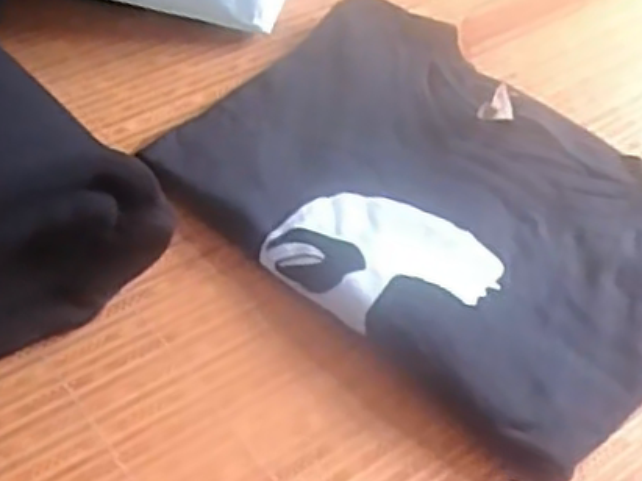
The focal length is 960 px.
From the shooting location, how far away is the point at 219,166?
0.603m

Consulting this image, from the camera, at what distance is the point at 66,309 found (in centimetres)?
49.5

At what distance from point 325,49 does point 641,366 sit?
30.3cm

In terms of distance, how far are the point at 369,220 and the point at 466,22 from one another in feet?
0.889

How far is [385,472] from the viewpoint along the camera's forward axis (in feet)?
1.628

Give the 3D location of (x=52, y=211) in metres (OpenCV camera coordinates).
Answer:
(-0.126, -0.013, 0.437)

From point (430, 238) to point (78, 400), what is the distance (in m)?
0.220

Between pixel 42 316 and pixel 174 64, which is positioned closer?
pixel 42 316

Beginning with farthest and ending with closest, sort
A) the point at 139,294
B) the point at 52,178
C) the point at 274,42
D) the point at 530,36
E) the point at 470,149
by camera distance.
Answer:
the point at 530,36
the point at 274,42
the point at 470,149
the point at 139,294
the point at 52,178

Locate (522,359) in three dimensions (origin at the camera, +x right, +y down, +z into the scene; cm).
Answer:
(10.5, 6.3, 53.2)

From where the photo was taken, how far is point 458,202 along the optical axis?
591 mm

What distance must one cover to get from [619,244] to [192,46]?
1.055 feet

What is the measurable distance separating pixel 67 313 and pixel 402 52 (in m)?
0.327

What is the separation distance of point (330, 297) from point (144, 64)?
0.250 m

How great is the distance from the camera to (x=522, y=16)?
79.9cm

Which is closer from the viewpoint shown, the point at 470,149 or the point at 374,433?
the point at 374,433

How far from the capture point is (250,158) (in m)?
0.612

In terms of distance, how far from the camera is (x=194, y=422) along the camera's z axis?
0.494 meters

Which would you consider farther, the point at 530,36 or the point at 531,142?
the point at 530,36

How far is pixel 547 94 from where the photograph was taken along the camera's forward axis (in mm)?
717

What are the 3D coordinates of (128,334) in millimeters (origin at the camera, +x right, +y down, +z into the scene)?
(-106, 53, 523)

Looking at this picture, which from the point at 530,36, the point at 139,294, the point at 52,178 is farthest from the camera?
the point at 530,36

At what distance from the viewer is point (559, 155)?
24.82 inches
